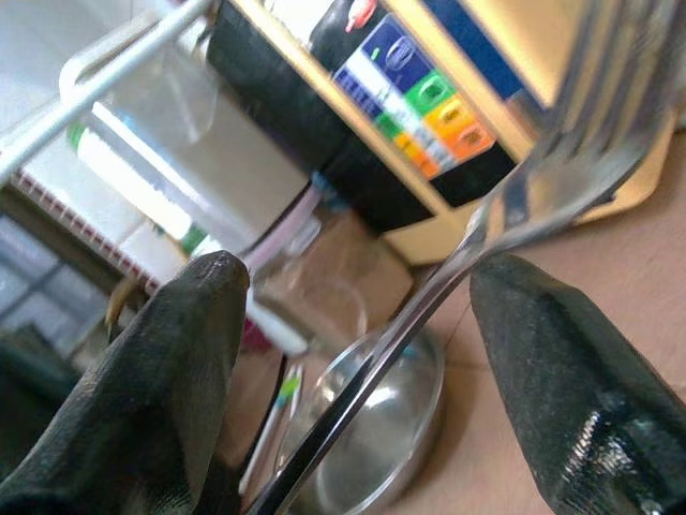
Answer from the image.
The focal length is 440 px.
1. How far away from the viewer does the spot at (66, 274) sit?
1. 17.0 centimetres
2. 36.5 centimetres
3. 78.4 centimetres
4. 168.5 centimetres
3
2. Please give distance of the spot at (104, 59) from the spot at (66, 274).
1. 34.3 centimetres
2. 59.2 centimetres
2
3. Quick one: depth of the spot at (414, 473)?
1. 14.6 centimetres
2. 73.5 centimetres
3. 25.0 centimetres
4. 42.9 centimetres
3
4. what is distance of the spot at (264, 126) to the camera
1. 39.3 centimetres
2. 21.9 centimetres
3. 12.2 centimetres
1
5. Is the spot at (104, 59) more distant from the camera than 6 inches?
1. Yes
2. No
1
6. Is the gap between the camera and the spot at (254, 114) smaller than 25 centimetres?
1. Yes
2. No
2
